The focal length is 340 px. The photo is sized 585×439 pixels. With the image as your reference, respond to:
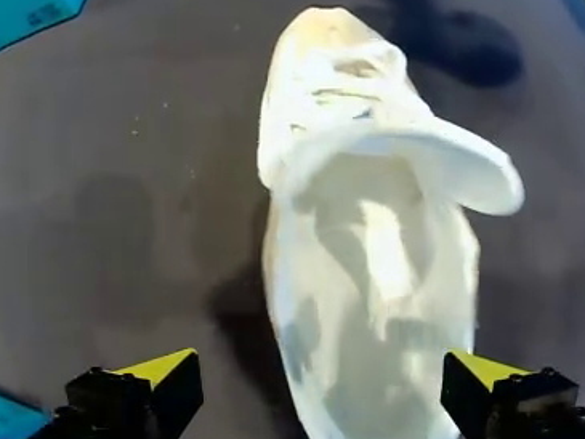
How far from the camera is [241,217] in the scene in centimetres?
23.1

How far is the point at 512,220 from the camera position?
221 mm

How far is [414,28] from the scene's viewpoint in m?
0.248

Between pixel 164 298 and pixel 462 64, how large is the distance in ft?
0.989

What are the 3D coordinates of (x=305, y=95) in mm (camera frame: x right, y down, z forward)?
(6, -62, 161)

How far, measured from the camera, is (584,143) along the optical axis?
0.743 feet

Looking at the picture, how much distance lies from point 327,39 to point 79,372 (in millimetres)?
306

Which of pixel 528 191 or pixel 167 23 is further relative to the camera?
pixel 167 23

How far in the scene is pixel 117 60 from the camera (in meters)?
0.258

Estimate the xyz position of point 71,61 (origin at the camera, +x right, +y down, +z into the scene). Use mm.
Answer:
(-228, -159, 263)

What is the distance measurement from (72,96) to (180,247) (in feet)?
0.619

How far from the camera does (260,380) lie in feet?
0.703

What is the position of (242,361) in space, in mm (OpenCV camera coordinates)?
(-36, 97, 217)

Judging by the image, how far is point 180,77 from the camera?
251mm

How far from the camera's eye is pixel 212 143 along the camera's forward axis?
240mm

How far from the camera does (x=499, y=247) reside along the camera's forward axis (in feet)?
0.717

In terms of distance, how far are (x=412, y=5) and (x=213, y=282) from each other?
29.1 cm

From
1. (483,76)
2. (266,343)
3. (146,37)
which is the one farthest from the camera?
(146,37)

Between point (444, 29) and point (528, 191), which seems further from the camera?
point (444, 29)

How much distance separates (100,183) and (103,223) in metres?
0.033

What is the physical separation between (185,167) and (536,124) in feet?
0.961

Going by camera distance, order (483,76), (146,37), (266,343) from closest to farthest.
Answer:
(266,343) < (483,76) < (146,37)

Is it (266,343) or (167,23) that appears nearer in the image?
(266,343)
